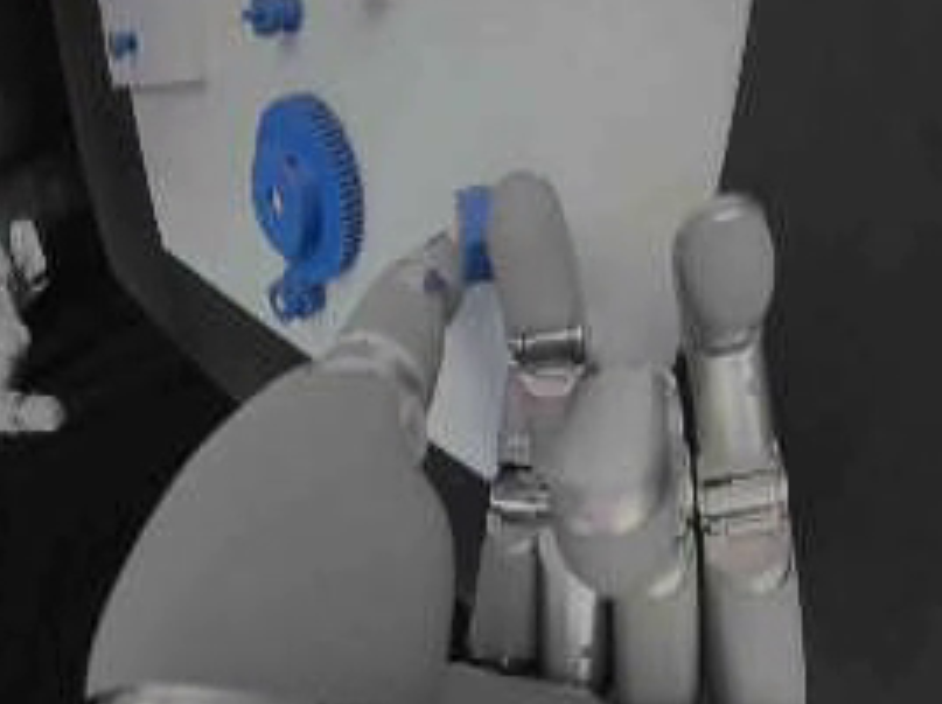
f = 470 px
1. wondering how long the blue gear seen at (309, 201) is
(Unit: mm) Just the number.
75
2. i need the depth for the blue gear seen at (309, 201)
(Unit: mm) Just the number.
159
